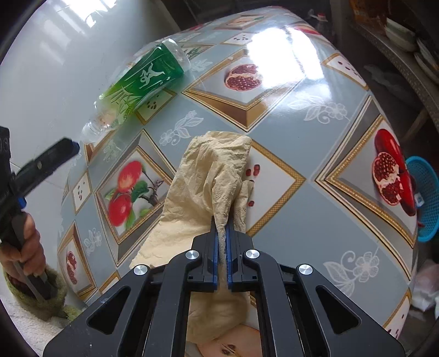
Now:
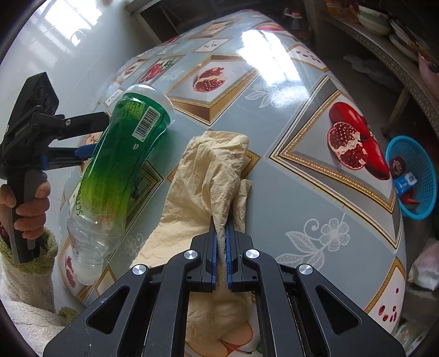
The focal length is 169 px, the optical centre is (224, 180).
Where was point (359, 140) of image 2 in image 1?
[397, 174]
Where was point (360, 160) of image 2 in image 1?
[397, 195]
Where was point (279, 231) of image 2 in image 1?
[318, 260]
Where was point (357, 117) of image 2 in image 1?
[396, 147]
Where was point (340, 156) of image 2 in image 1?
[382, 189]
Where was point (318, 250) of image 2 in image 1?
[350, 281]
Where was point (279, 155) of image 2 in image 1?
[325, 180]
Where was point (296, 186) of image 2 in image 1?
[340, 216]
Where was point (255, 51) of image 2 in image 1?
[293, 53]
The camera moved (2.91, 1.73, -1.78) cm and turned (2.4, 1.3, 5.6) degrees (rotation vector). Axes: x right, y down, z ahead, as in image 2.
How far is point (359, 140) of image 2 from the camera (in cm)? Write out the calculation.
Same point in image 1: (397, 174)
Lens distortion: too large to triangulate
Depth ≈ 10.5 cm
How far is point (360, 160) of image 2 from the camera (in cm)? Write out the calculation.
Same point in image 1: (397, 195)
Lens distortion: too large to triangulate
Depth ≈ 9.9 cm
